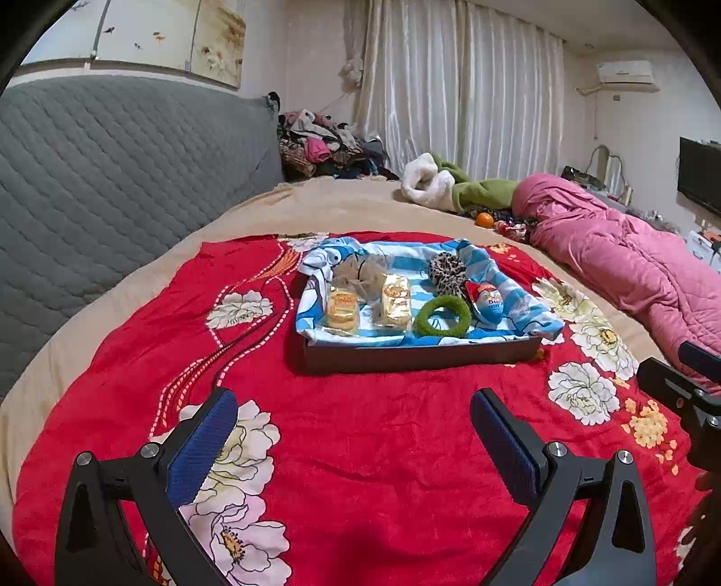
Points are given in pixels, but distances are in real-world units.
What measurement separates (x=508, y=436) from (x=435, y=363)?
9.14 inches

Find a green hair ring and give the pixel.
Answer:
[443, 316]

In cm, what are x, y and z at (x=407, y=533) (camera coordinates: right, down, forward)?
(3.6, 15.8, 14.7)

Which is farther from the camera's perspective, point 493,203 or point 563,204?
point 493,203

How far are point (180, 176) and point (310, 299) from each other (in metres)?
0.733

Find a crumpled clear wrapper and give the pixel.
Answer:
(361, 273)

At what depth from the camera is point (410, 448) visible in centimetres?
21.6

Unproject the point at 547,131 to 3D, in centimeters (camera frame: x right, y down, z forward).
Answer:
(204.7, -190.3, 200.2)

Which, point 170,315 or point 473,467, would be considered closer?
point 473,467

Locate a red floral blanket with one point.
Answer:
(361, 451)

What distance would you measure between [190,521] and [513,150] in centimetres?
323.2

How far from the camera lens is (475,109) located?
6.576 ft

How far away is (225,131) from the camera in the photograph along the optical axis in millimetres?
916

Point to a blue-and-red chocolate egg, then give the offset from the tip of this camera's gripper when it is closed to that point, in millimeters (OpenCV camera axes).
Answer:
(489, 303), offset (187, -42, 231)

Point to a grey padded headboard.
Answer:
(113, 189)

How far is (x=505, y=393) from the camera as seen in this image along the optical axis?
0.266m

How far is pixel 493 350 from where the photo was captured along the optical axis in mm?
306

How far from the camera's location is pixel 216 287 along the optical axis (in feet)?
1.284

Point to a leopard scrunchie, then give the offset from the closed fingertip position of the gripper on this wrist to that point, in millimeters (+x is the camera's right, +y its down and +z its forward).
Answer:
[446, 271], offset (151, -98, 316)

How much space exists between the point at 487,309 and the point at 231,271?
42.6 cm

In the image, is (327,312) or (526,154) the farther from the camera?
(526,154)

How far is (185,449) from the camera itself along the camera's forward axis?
2.58 inches

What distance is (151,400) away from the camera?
0.740ft
